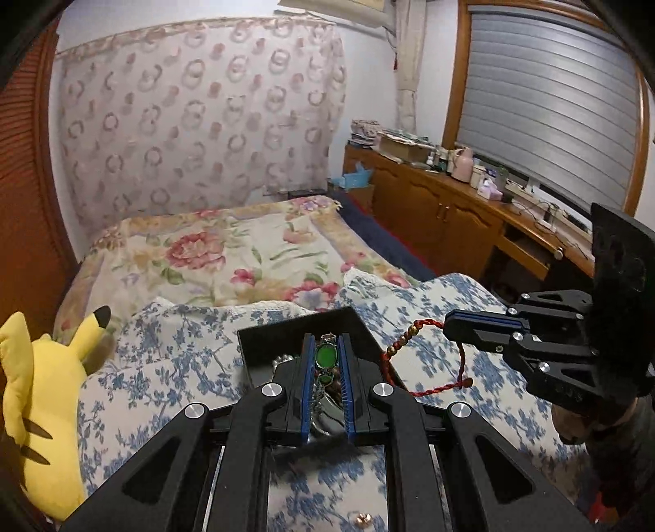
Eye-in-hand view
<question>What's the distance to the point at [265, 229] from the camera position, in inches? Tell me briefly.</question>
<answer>The distance between the lens and the point at [265, 229] is 43.1 in.</answer>
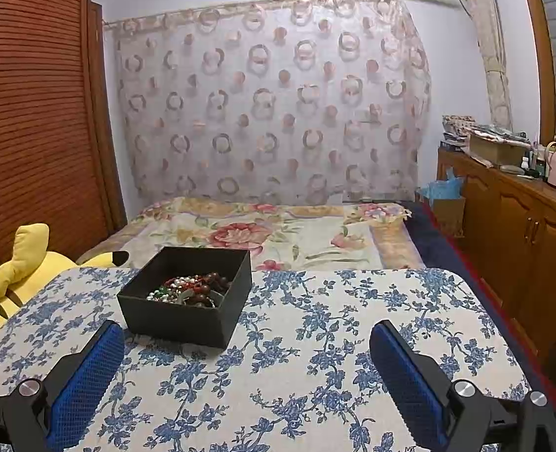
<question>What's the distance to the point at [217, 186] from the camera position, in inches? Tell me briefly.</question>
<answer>The distance between the lens and the point at [217, 186] is 88.5 in.</answer>
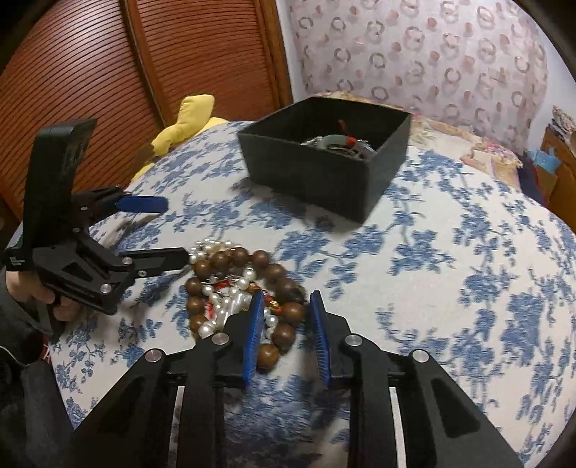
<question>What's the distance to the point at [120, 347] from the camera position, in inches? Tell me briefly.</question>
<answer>The distance between the lens and the point at [120, 347] is 5.0 in.</answer>
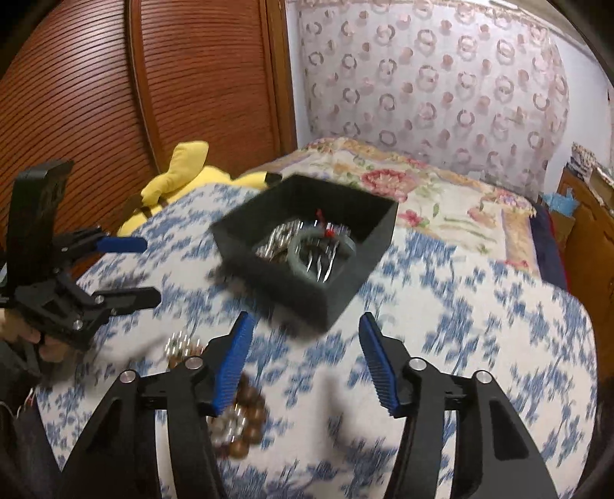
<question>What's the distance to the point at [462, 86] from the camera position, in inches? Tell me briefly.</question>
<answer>The distance between the lens and the point at [462, 86] is 42.9 in.</answer>
